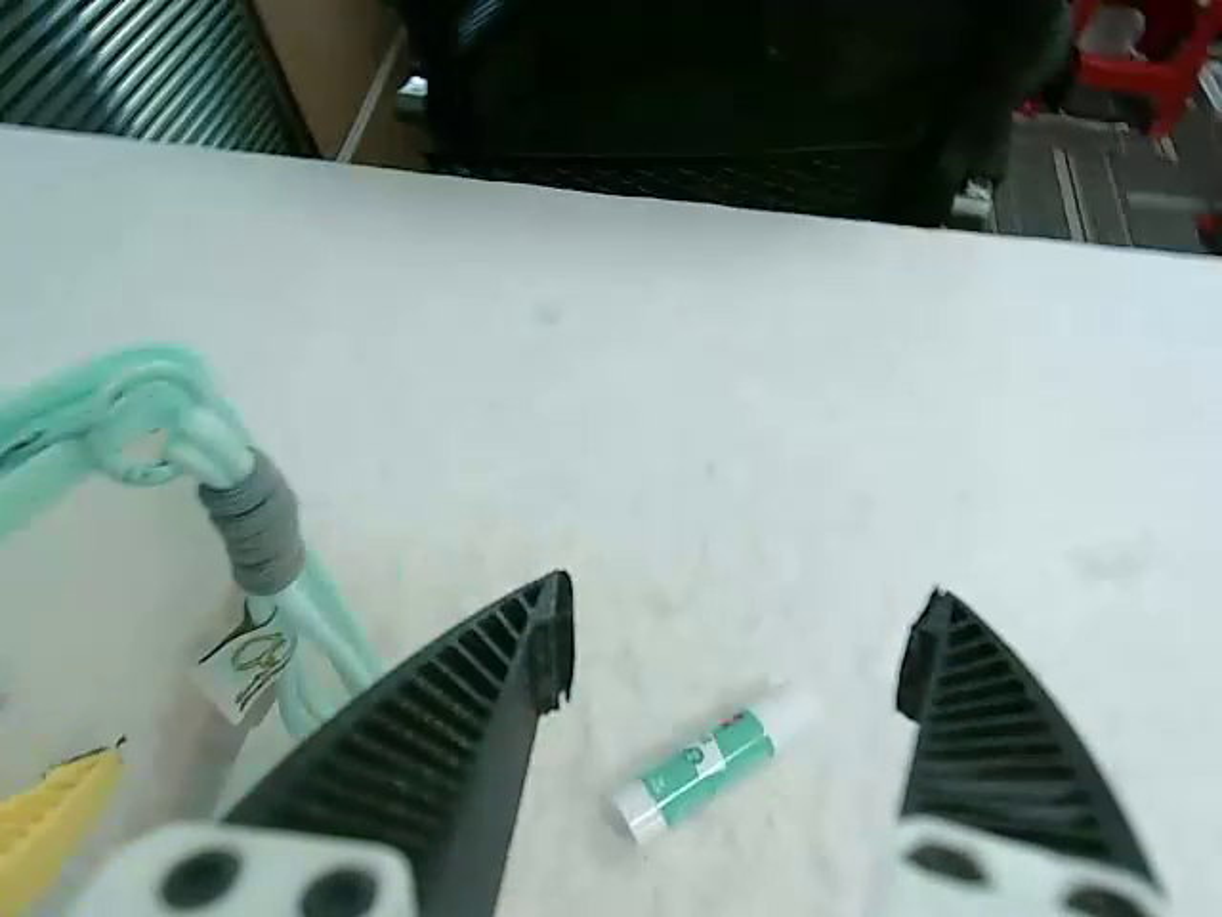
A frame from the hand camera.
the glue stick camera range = 30.2 centimeters
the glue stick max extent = 8.1 centimeters
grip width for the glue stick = 2.0 centimeters
